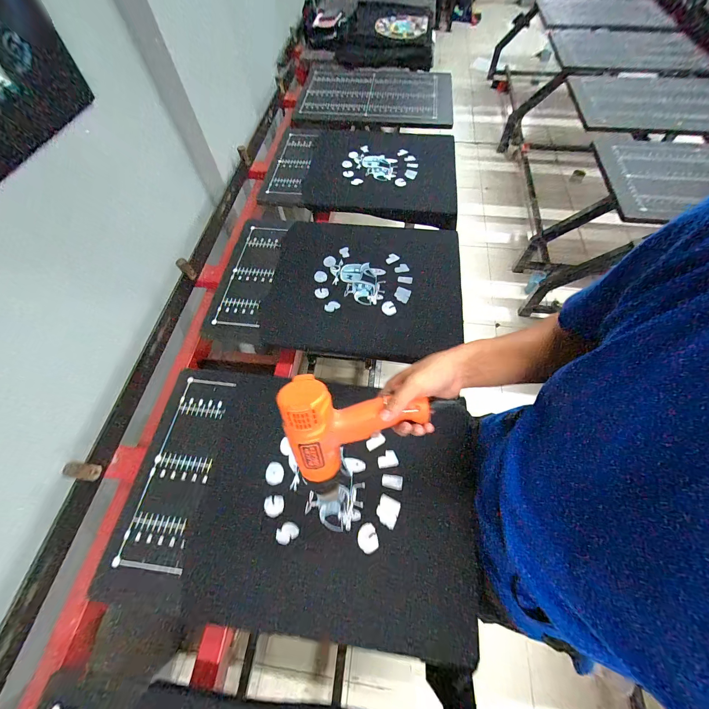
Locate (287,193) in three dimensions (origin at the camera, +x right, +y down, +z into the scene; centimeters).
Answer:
(-21.2, -51.1, 94.7)

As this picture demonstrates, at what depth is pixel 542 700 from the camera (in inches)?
42.14

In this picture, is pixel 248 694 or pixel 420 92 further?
pixel 420 92

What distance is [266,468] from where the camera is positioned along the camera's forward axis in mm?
550

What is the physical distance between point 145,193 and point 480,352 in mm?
1017

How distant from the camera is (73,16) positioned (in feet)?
1.954

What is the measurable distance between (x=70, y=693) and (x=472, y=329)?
1.791 m

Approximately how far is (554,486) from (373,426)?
0.841 feet

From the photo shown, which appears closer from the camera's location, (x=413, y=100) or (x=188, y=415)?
(x=188, y=415)

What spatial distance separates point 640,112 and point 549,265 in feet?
2.627

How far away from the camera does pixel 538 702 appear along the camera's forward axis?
1066 millimetres

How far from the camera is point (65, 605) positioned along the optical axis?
50.3 centimetres

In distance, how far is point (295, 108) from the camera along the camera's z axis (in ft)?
3.821

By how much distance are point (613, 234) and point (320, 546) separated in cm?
257.2

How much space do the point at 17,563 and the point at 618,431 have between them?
41.51 inches

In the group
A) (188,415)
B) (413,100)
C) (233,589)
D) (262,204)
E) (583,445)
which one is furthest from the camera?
(413,100)

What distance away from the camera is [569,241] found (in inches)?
72.64

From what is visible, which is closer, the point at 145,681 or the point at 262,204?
the point at 145,681

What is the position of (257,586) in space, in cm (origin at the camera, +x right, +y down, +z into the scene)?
(-14.9, 35.5, 45.8)

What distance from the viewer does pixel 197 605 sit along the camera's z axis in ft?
1.500

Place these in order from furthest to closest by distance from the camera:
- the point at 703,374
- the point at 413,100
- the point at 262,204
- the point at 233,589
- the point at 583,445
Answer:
the point at 413,100
the point at 262,204
the point at 233,589
the point at 583,445
the point at 703,374

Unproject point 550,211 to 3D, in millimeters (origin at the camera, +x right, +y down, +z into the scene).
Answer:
(1476, -1079, 2253)

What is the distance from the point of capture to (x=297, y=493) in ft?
1.729
